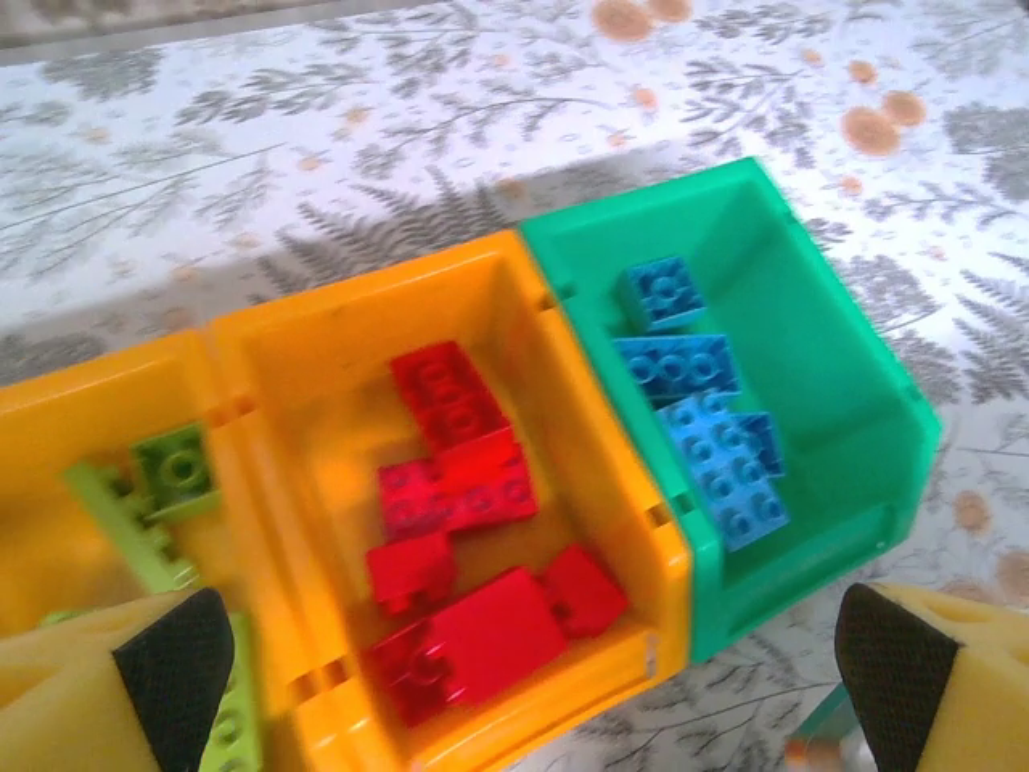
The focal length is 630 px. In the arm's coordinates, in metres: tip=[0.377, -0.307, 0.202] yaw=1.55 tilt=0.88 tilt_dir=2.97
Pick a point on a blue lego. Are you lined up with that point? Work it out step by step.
Blue lego: at (745, 507)
Going straight down, the gripper lands at: (462, 640)
Offset right in the image: about 0.112 m
Offset up in the image: about 0.049 m
Image right, in the arm's axes = (cos(yaw), sin(yaw)) = (cos(1.55), sin(1.55)) = (0.021, 1.000)
Image up, in the arm's axes = (-sin(yaw), cos(yaw)) = (-1.000, 0.021)
Move = offset right * image right + offset up * image up = 0.112 * (0.021, 1.000) + 0.049 * (-1.000, 0.021) = (-0.047, 0.113) m
Target = tip + move = (0.377, -0.307) + (-0.047, 0.113) = (0.330, -0.194) m
Length of the move = sqrt((-0.047)^2 + 0.113^2) = 0.122 m
Lined up (within 0.02 m)? 0.122 >= 0.02, so no
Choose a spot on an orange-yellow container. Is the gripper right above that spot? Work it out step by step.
Orange-yellow container: at (319, 414)
Going straight down, the gripper lands at: (462, 640)
Offset right in the image: about -0.063 m
Offset up in the image: about 0.096 m
Image right, in the arm's axes = (cos(yaw), sin(yaw)) = (cos(1.55), sin(1.55)) = (0.021, 1.000)
Image up, in the arm's axes = (-sin(yaw), cos(yaw)) = (-1.000, 0.021)
Move = offset right * image right + offset up * image up = -0.063 * (0.021, 1.000) + 0.096 * (-1.000, 0.021) = (-0.097, -0.061) m
Target = tip + move = (0.377, -0.307) + (-0.097, -0.061) = (0.280, -0.368) m
Length of the move = sqrt((-0.097)^2 + (-0.061)^2) = 0.115 m
Lined up (within 0.02 m)? 0.115 >= 0.02, so no
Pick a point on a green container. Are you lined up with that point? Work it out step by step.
Green container: at (859, 430)
Going straight down, the gripper lands at: (462, 640)
Offset right in the image: about 0.170 m
Offset up in the image: about 0.084 m
Image right, in the arm's axes = (cos(yaw), sin(yaw)) = (cos(1.55), sin(1.55)) = (0.021, 1.000)
Image up, in the arm's axes = (-sin(yaw), cos(yaw)) = (-1.000, 0.021)
Move = offset right * image right + offset up * image up = 0.170 * (0.021, 1.000) + 0.084 * (-1.000, 0.021) = (-0.080, 0.172) m
Target = tip + move = (0.377, -0.307) + (-0.080, 0.172) = (0.297, -0.135) m
Length of the move = sqrt((-0.080)^2 + 0.172^2) = 0.190 m
Lined up (within 0.02 m)? 0.190 >= 0.02, so no
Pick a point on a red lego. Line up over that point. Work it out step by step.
Red lego: at (587, 602)
Going straight down, the gripper lands at: (462, 640)
Offset right in the image: about 0.050 m
Offset up in the image: about 0.014 m
Image right, in the arm's axes = (cos(yaw), sin(yaw)) = (cos(1.55), sin(1.55)) = (0.021, 1.000)
Image up, in the arm's axes = (-sin(yaw), cos(yaw)) = (-1.000, 0.021)
Move = offset right * image right + offset up * image up = 0.050 * (0.021, 1.000) + 0.014 * (-1.000, 0.021) = (-0.013, 0.050) m
Target = tip + move = (0.377, -0.307) + (-0.013, 0.050) = (0.364, -0.257) m
Length of the move = sqrt((-0.013)^2 + 0.050^2) = 0.052 m
Lined up before the move (within 0.02 m)? 0.052 >= 0.02, so no
